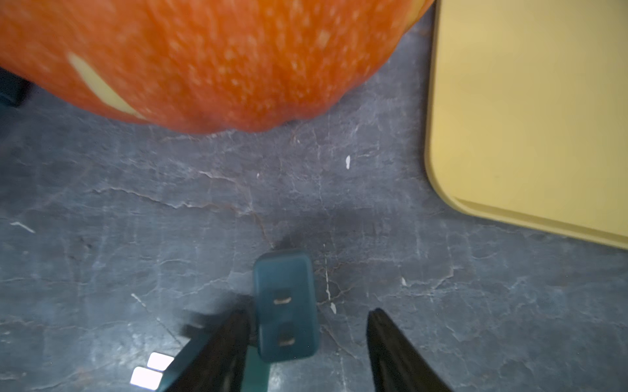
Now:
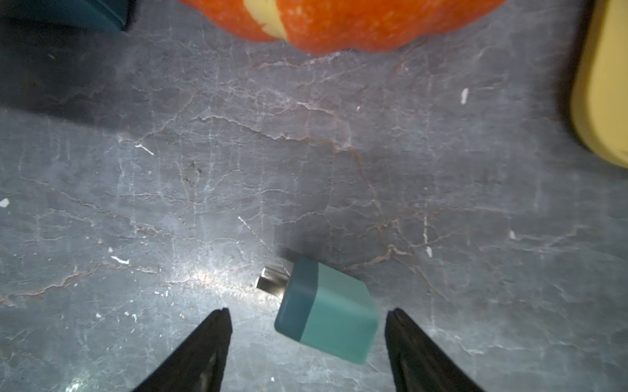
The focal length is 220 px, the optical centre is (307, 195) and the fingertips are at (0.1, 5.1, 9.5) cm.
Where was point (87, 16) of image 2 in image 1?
out of view
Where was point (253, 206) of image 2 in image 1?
[150, 280]
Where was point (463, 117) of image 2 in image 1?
[349, 179]
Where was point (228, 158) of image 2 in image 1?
[124, 230]
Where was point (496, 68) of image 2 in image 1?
[370, 140]
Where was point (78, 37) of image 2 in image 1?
out of view
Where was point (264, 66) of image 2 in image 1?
[167, 139]
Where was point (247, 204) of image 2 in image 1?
[142, 278]
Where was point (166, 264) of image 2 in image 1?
[33, 365]
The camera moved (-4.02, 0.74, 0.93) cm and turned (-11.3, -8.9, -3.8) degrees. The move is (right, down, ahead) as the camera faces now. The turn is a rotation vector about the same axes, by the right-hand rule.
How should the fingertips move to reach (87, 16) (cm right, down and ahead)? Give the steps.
Match in image 1: out of view, so can't triangulate
Depth by eye ≈ 12.9 cm
Right of the camera ≈ -13.0 cm
Down from the camera ≈ -9.9 cm
From the fingertips = (right, down, depth) − fingertips = (-13.0, -9.9, 12.9) − (0.1, 5.1, 9.5) = (-13.1, -15.0, 3.4) cm
Would the fingertips close on that exact spot? no
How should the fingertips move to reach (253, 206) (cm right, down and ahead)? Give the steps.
Match in image 1: (150, 280)
Lens distortion: small
Without the rotation = (150, 280) rotated by (11.3, 8.9, 3.8) degrees = (199, 220)
Disparity in x = 199 − 253 = -54 px
Pixels from centre = 199 − 307 = -108 px
Depth = (focal length × move right − pixels from centre × move ahead) / disparity = (220 × (-4.02) − (-108) × 0.93) / (-54) = (-884.4 − (-100.44)) / (-54) = -783.96 / (-54) = 14.5 cm
Right of the camera = (x − centre x) × depth / focal length = (253 − 307) × 14.5 / 220 = -3.6 cm
Down from the camera = (y − centre y) × depth / focal length = (206 − 195) × 14.5 / 220 = 0.7 cm
From the fingertips = (right, down, depth) − fingertips = (-3.6, 0.7, 14.5) − (0.1, 5.1, 9.5) = (-3.7, -4.4, 5.0) cm
Would the fingertips close on that exact spot? no
